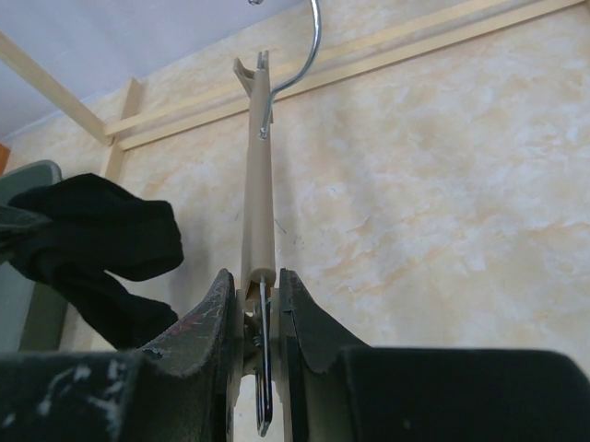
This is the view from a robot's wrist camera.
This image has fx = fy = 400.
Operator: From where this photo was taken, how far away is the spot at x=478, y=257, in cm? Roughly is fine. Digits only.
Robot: 33
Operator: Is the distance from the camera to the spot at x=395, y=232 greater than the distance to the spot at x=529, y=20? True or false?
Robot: false
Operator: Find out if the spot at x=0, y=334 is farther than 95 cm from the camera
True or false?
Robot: false
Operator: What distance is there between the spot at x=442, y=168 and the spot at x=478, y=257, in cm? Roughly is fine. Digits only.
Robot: 9
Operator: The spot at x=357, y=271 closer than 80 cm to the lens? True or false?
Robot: true
